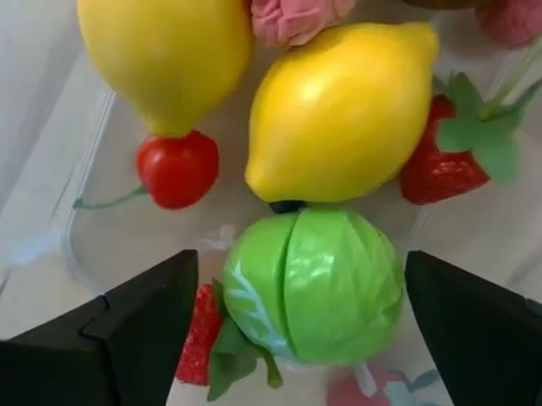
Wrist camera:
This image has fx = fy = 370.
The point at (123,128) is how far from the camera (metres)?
I'd estimate 0.124 m.
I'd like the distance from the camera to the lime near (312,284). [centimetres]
Roughly 9.3 cm.
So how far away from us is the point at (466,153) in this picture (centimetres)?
Somewhere near 10.1 cm.
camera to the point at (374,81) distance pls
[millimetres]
It's 81 mm away.
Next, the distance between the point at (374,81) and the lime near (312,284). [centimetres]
That's roughly 5.1 cm.
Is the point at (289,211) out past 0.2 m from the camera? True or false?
false
